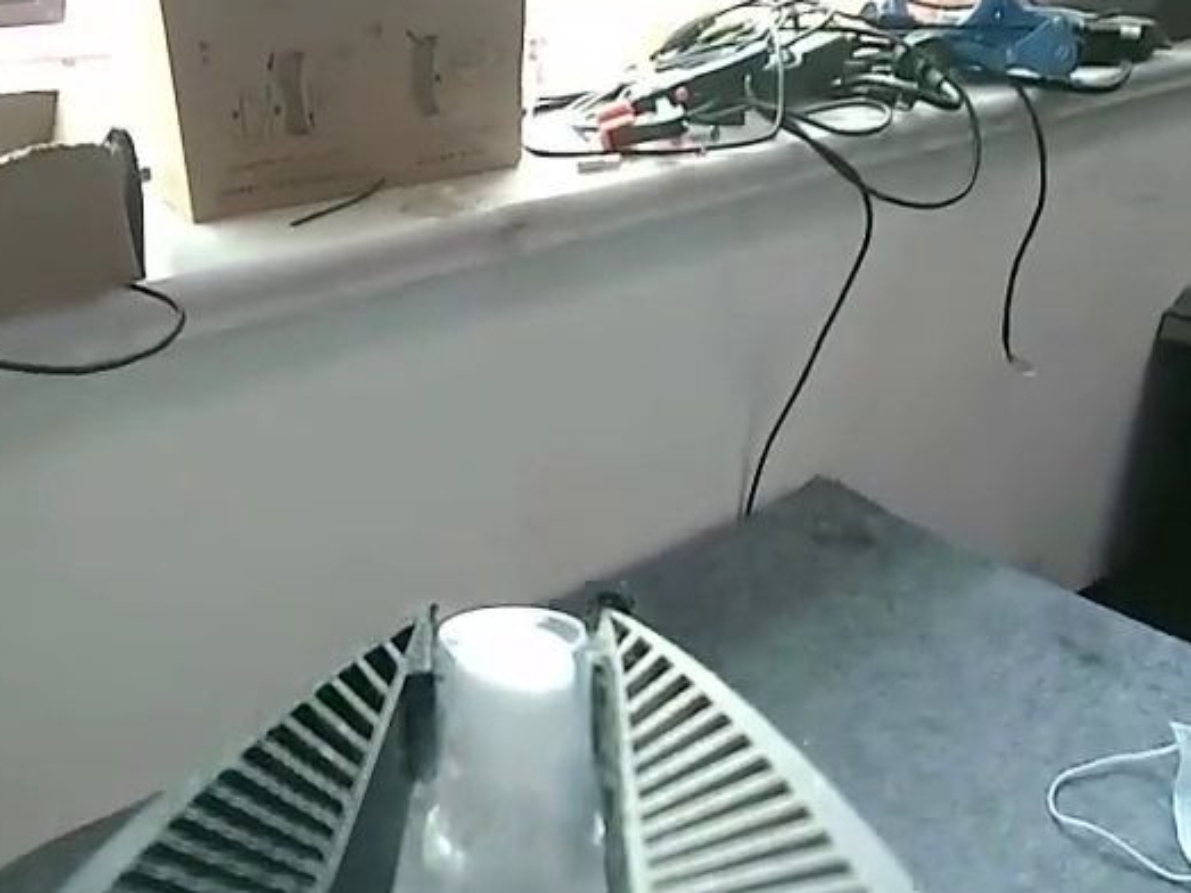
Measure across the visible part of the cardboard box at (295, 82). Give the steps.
Actual span ≈ 17.8 cm
Edges: (144, 82), (520, 82)
Span in the image = 520 - 144 = 376 px
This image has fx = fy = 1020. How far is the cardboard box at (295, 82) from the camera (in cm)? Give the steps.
Distance from the camera = focal length * actual span / span in the image = 1020 * 17.8 / 376 = 48.3 cm
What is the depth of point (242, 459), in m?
0.482
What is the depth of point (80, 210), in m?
0.338
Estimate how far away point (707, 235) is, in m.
0.599
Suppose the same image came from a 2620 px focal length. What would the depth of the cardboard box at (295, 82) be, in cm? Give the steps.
Distance from the camera = focal length * actual span / span in the image = 2620 * 17.8 / 376 = 124.0 cm
